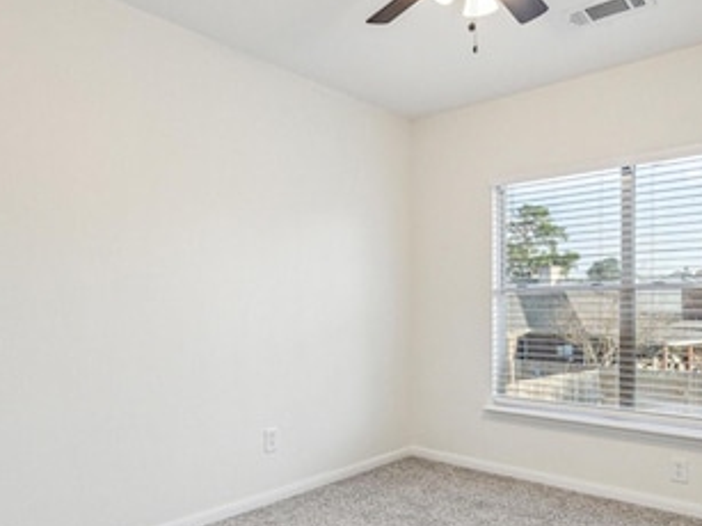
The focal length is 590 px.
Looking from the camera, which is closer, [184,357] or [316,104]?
[184,357]

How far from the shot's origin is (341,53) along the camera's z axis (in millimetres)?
3420

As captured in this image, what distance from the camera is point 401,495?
3454 mm

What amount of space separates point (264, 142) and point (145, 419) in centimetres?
168

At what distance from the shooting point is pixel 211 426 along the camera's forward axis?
311cm

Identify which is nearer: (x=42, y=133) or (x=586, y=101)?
(x=42, y=133)

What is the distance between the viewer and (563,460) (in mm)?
3580

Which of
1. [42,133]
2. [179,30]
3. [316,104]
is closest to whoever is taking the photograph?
[42,133]

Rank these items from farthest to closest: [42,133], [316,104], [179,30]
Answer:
[316,104]
[179,30]
[42,133]

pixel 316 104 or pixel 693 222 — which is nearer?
pixel 693 222

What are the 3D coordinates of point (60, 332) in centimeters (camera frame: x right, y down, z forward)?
(-126, 32, 259)

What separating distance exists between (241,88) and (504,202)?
1901 millimetres

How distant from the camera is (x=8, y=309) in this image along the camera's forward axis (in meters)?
2.44

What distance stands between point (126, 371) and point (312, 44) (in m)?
1.97

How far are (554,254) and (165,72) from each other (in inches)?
100

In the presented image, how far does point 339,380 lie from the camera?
12.6 feet

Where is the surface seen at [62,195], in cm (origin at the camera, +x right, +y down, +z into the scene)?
(-125, -28, 264)

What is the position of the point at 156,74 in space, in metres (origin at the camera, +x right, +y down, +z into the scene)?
(-0.95, -0.91, 3.01)

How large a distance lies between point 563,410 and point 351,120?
2380 mm

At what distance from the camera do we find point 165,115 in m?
3.04

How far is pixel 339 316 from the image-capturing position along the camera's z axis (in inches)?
154

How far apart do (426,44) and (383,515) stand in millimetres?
2579

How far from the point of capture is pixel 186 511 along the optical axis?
116 inches
